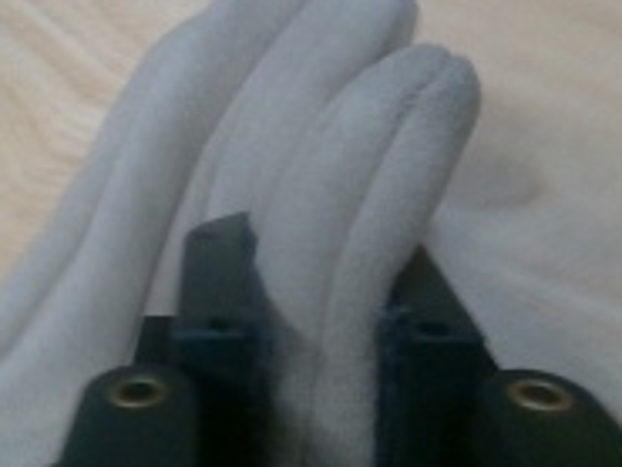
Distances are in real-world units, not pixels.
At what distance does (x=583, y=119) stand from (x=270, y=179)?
0.239 ft

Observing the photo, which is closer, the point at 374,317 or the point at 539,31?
the point at 374,317

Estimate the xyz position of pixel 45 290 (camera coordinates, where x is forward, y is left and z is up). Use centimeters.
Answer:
(13.4, 5.1, -1.1)

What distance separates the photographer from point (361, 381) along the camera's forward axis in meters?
0.087

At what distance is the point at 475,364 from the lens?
0.255ft

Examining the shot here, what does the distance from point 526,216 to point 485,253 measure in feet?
0.034

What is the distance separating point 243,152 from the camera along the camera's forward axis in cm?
11.4

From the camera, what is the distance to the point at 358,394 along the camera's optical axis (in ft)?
0.282

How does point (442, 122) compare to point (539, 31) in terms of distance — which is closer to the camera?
point (442, 122)

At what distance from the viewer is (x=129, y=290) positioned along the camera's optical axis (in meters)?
0.123

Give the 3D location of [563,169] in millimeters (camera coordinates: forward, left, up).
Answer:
(142, -46, 12)

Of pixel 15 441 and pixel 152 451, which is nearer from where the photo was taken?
pixel 152 451

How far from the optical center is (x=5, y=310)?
0.434 ft

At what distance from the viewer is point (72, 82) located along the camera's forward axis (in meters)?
0.168

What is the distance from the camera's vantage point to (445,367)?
0.254ft

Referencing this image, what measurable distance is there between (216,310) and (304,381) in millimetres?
15

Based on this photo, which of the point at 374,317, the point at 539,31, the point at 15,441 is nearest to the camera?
the point at 374,317

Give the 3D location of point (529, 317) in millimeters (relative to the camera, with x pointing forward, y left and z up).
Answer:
(129, -37, -14)

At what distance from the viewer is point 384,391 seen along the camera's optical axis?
83 mm

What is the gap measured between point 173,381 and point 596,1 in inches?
5.12

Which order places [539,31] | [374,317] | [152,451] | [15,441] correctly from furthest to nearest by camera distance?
[539,31], [15,441], [374,317], [152,451]

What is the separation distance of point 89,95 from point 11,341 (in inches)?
2.50

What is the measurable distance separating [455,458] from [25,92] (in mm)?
136
